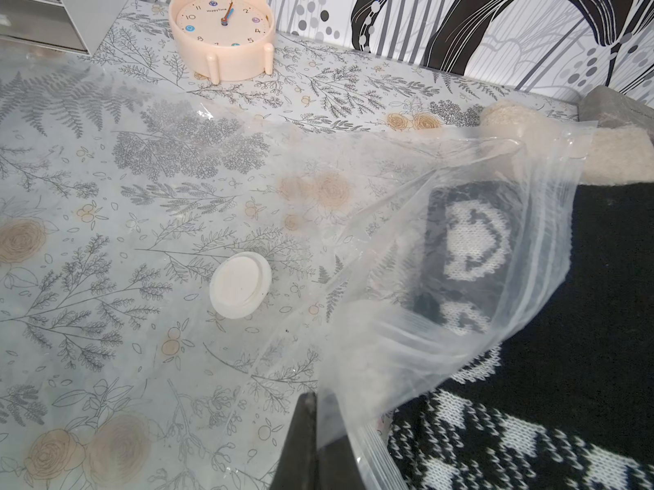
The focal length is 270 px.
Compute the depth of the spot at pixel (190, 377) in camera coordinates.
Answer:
20.5 centimetres
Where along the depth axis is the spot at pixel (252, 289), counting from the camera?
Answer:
23.4 centimetres
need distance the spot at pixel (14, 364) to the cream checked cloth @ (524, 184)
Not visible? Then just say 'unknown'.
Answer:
unknown
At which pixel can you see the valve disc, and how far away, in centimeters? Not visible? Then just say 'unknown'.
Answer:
(240, 284), 23.4 centimetres
